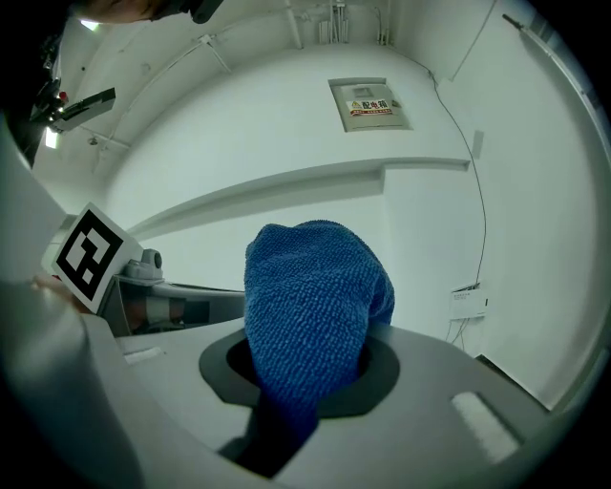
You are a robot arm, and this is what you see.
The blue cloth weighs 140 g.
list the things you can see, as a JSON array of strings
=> ["blue cloth", "black and white fiducial marker", "wall panel with warning label", "cable on wall", "white wall", "ceiling pipes", "grey gripper body"]
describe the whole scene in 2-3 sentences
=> It's a wide fisheye shot of a white-walled indoor room, with a bunched blue textured cloth at the gripper in the center. A square black and white fiducial marker is on the left, next to some grey hardware. A metal panel with a warning label is set high on the wall, and a thin cable runs down the right side.
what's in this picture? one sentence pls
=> A fisheye view from a gripper camera showing a bunched blue cloth in front of a white wall, with a black and white marker off to the left.
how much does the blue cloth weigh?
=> 140 g
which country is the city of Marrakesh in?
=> Marrakesh is in Morocco.
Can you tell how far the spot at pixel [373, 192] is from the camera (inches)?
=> 32.7 inches
